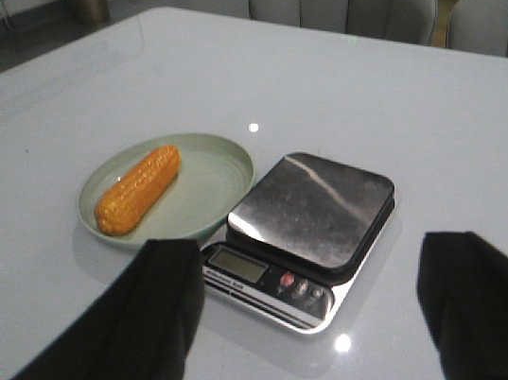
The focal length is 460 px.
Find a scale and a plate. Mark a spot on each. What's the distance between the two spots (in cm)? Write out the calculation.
Scale: at (304, 231), depth ≈ 44.0 cm
Plate: at (215, 177), depth ≈ 56.7 cm
Gap across the image ≈ 11.5 cm
Depth gap = 56.7 - 44.0 = 12.7 cm
Straight-line distance = √(gap across the image² + depth gap²) = √(11.5² + 12.7²) = 17.1 cm
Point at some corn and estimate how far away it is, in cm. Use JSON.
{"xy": [127, 200], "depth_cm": 48.5}
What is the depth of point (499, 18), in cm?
103.5
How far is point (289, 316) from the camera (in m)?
0.380
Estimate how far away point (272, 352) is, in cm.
38.0
